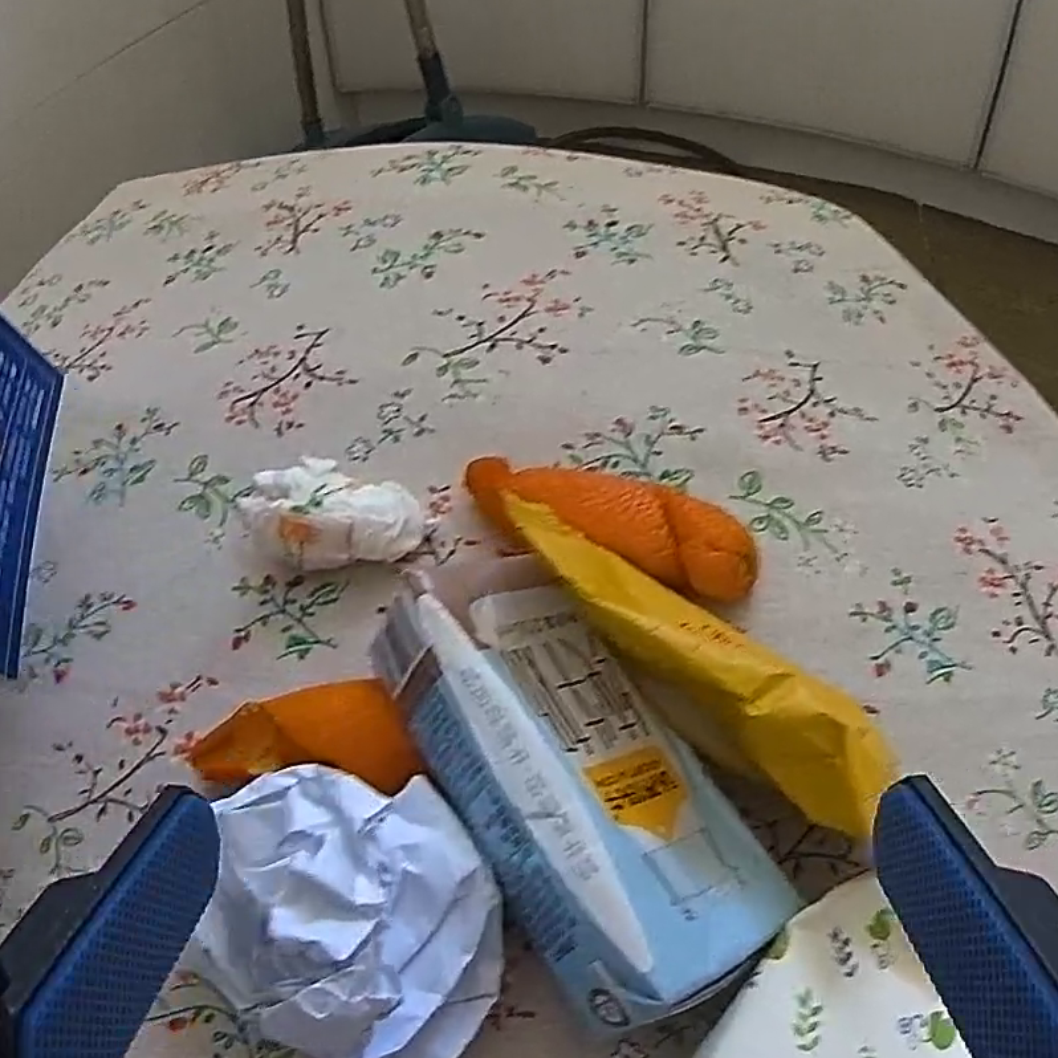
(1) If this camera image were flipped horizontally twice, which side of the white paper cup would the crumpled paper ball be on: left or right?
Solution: left
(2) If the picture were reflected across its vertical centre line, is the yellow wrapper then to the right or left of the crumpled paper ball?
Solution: left
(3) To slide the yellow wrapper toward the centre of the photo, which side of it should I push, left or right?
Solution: right
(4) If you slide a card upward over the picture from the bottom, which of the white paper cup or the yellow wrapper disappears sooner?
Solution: the white paper cup
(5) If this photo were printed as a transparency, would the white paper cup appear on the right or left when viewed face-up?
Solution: right
